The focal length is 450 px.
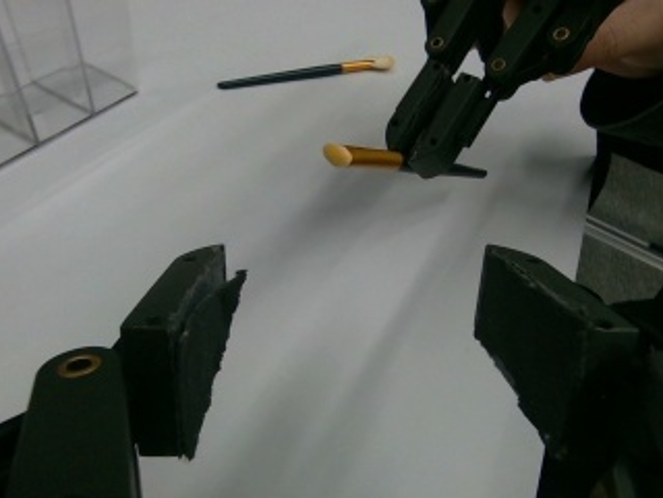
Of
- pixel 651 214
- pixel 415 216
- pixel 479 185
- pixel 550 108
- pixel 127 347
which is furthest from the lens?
pixel 651 214

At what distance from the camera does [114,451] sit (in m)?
0.051

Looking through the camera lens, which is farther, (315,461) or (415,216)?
(415,216)

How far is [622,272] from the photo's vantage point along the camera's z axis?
1.240 m

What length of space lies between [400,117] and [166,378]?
0.149 m

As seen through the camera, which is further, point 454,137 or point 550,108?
point 550,108

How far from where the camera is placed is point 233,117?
0.312m

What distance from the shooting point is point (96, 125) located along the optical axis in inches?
11.06

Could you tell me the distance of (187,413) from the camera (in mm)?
72

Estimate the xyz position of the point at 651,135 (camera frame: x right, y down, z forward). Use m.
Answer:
(0.185, -0.065, 0.265)

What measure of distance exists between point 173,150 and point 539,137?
0.285 metres

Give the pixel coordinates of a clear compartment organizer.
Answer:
[11, 84]

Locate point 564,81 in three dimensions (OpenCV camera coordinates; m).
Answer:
(0.230, -0.165, 0.450)

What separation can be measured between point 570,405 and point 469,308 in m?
0.176

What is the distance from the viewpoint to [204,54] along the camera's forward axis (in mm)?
359

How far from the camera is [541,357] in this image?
78mm

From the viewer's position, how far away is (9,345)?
18.3 cm

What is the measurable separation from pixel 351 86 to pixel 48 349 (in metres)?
0.288
